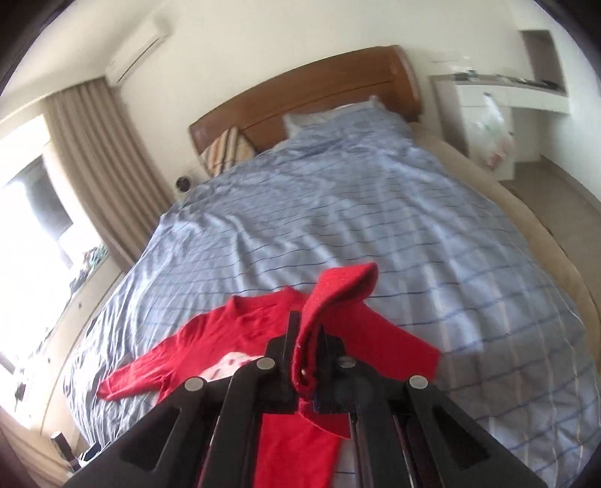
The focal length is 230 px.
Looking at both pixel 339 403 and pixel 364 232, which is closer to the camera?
pixel 339 403

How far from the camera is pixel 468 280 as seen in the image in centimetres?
27.7

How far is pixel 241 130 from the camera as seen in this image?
5.042 ft

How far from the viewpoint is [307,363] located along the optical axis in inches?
3.14

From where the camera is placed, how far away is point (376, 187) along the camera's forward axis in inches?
24.67

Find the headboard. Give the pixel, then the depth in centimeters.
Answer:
[301,98], 131.2 centimeters

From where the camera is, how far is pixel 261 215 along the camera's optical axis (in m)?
0.77

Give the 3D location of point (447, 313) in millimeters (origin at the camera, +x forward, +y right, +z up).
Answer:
(268, 198, -76)

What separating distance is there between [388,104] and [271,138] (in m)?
0.87

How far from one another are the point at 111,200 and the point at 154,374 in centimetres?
198.5

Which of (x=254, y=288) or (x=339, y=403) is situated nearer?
(x=339, y=403)

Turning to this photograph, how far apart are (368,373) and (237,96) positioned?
1.89 meters

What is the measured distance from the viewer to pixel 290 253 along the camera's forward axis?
1.693ft

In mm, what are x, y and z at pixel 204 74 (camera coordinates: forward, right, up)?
(1311, -810, 1501)

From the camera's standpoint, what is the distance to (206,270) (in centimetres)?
62.9

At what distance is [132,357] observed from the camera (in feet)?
1.45

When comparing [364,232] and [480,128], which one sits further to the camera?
[480,128]

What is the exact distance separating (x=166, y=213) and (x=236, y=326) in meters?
1.12
